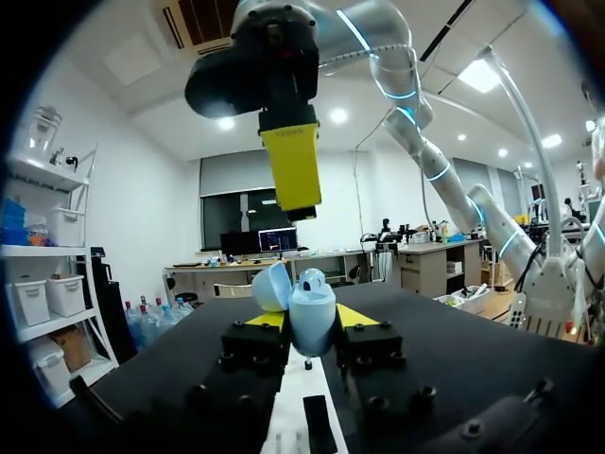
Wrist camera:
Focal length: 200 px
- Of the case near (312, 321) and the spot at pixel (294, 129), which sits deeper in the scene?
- The case near (312, 321).
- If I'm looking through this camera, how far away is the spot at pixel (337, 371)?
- Approximately 0.2 m.
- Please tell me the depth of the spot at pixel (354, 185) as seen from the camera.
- Approximately 3.1 m.
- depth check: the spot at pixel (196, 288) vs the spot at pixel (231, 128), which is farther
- The spot at pixel (196, 288).
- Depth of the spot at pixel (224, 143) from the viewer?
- Approximately 2.6 m.
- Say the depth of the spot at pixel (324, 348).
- Approximately 0.1 m.
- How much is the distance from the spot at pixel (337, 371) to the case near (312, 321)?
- Approximately 0.2 m.
